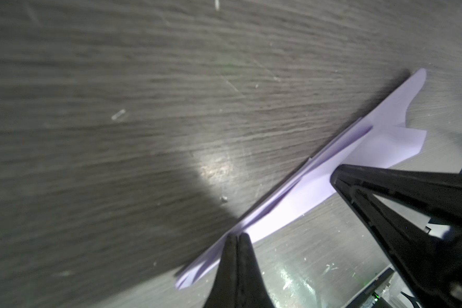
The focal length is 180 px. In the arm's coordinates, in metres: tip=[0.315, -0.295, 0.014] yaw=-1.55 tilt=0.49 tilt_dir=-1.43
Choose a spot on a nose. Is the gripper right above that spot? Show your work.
Nose: pixel (199, 269)
Spot straight below the gripper: (230, 240)
Error right in the picture ~ -0.018 m
Error up in the picture ~ -0.009 m
Picture right, in the arm's axes = (cos(yaw), sin(yaw)) = (cos(-1.55), sin(-1.55)) = (0.021, -1.000)
Picture up, in the arm's axes = (-sin(yaw), cos(yaw)) = (1.000, 0.021)
Move = error right * picture right + error up * picture up = -0.018 * (0.021, -1.000) + (-0.009) * (1.000, 0.021) = (-0.009, 0.018) m
New position = tip + move = (0.315, -0.295) + (-0.009, 0.018) = (0.306, -0.277) m
Distance to move = sqrt((-0.009)**2 + 0.018**2) = 0.02012 m
Lined up (within 0.02 m)? 0.02012 >= 0.02, so no
